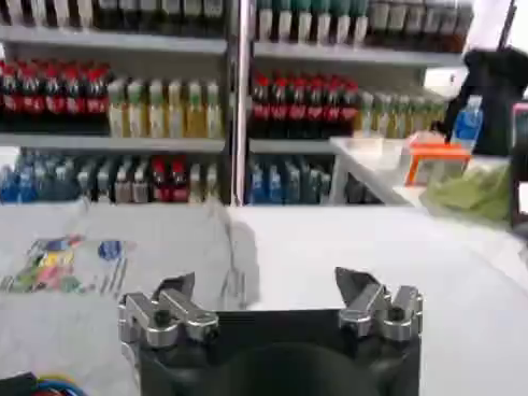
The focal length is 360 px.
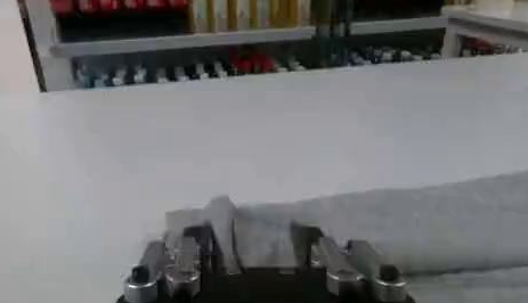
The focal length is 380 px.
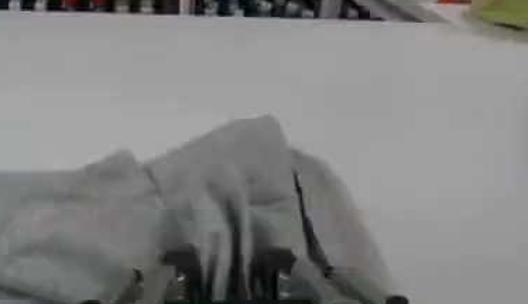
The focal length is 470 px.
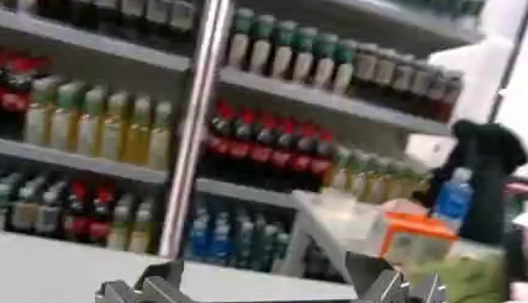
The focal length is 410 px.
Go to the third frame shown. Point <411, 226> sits 1ft from the camera.
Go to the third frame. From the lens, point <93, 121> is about 1ft away.
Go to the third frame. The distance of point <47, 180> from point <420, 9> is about 2ft.
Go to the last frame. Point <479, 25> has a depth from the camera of 5ft.
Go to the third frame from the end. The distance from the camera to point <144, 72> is 4ft.
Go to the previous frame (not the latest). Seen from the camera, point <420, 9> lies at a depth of 3ft.
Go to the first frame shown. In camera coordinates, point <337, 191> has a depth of 4ft.
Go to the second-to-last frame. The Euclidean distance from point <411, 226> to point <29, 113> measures 1ft.
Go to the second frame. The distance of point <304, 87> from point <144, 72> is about 3ft.
